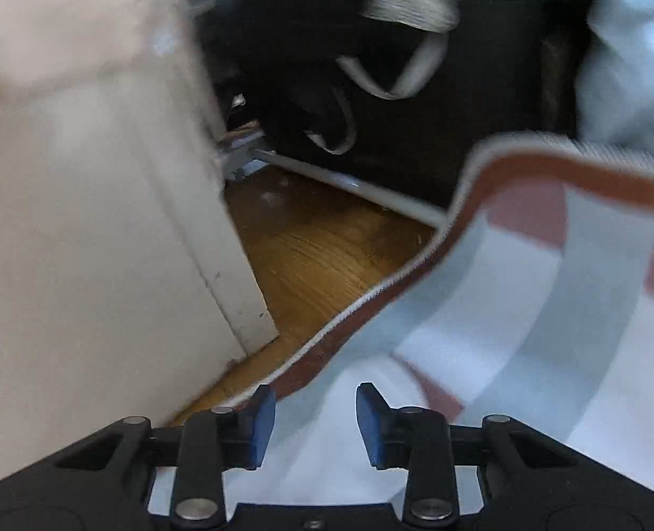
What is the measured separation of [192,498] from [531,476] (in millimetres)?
61

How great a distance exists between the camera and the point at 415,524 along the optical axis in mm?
50

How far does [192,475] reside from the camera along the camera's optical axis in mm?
62

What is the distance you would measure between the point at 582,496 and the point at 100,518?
8.2 centimetres

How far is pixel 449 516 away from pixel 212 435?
2.13 inches

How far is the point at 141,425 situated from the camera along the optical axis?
82mm

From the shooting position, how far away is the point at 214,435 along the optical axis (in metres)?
0.08

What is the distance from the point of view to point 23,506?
4.1cm

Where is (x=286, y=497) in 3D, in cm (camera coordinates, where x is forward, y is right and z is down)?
(20.3, -2.3, 13.7)

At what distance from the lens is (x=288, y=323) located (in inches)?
12.62

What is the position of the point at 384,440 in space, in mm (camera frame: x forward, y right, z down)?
(88, 15, 42)

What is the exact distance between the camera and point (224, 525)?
49 millimetres

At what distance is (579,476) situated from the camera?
0.182 feet

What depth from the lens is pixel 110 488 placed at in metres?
0.05

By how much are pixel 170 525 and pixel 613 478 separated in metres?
0.08

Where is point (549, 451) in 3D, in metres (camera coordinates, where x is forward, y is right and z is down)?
(0.071, 0.051, 0.040)
